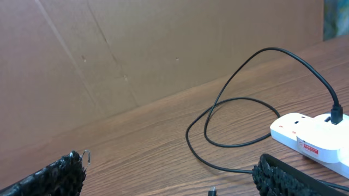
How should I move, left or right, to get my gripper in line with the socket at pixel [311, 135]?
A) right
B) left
A
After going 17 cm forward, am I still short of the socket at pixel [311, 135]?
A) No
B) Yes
A
